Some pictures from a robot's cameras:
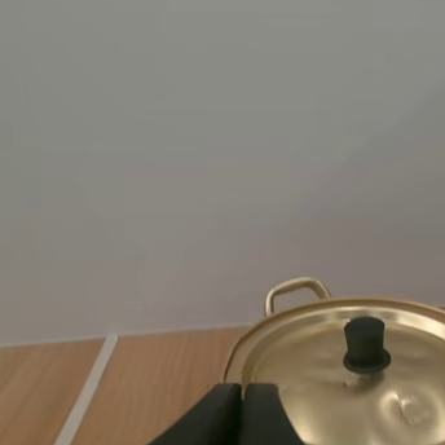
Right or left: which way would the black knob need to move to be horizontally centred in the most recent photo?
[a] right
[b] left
b
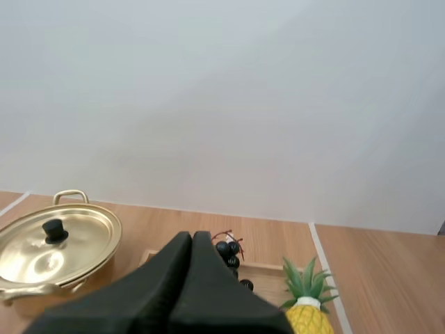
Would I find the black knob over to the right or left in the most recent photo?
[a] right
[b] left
b
